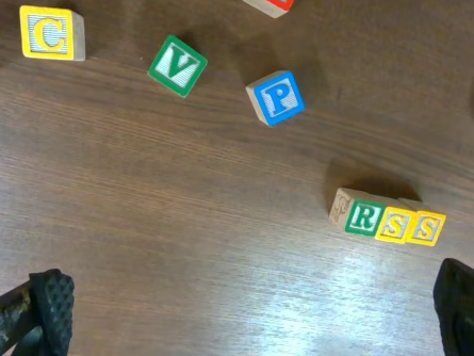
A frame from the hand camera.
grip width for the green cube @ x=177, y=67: 0.03 m.
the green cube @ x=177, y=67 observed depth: 0.23 m.
